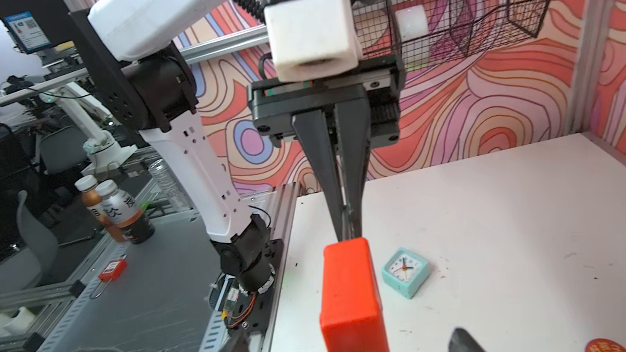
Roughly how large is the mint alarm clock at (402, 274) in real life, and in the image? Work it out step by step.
Physical size ≈ 6.7 cm
Opposite edges: (393, 288), (418, 255)
Size in pixels = √((418 − 393)² + (288 − 255)²) = 41 px
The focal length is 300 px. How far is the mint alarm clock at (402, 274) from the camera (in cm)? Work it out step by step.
Distance = focal length × physical size / size in pixels = 300 × 6.7 / 41 = 49.0 cm
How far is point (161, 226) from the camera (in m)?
0.841
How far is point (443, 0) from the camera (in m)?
0.610
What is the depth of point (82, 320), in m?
0.630
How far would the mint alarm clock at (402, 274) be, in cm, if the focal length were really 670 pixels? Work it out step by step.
Distance = focal length × physical size / size in pixels = 670 × 6.7 / 41 = 109.5 cm
